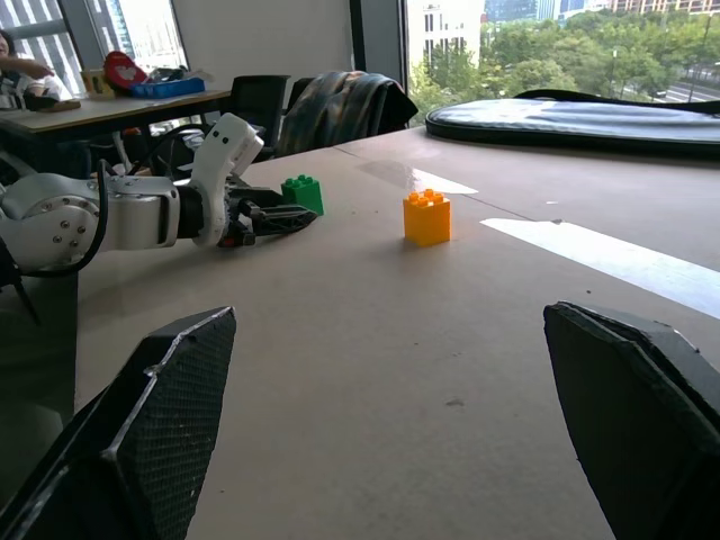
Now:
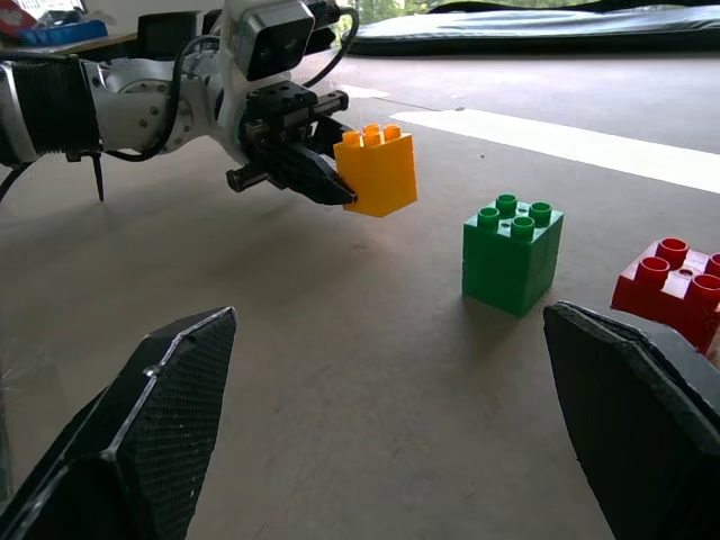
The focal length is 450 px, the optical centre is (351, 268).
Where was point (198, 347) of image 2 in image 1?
on the gripper
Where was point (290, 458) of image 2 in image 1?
out of view
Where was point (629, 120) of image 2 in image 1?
out of view
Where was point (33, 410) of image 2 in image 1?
out of view
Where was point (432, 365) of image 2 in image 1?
out of view
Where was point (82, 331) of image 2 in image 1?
hidden
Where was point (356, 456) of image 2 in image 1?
out of view
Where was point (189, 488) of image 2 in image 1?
on the gripper
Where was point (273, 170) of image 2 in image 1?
moved
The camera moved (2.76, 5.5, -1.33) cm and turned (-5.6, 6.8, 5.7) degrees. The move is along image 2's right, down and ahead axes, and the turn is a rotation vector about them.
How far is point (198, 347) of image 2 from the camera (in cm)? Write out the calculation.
Match in image 1: it moves with the camera, so can't triangulate
Depth ≈ 8.0 cm
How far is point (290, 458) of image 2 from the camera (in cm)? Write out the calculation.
Match in image 1: out of view, so can't triangulate
Depth ≈ 15.4 cm
